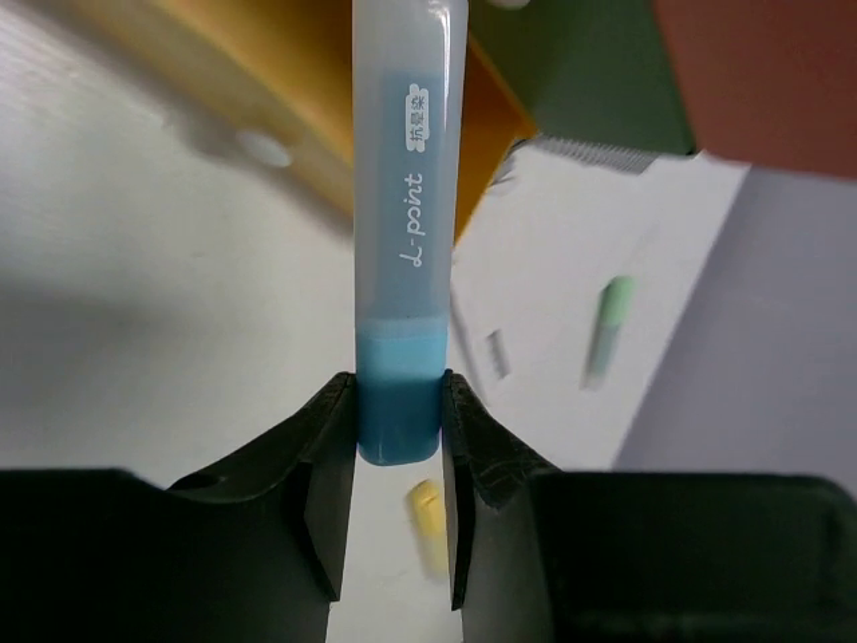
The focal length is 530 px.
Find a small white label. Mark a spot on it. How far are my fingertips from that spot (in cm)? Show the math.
Where the fingertips would meet: at (399, 385), depth ≈ 14.9 cm
Small white label: at (418, 97), depth ≈ 11.3 cm
Forward = object depth − fingertip depth = 11.3 − 14.9 = -3.6 cm
Right of the fingertips ≈ 0.5 cm
Down from the fingertips ≈ -6.6 cm
Total distance = √(forward² + right² + down²) = √((-3.6)² + 0.5² + (-6.6)²) = 7.5 cm
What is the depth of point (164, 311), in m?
0.23
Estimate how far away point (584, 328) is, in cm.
48.6
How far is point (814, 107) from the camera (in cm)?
14.0
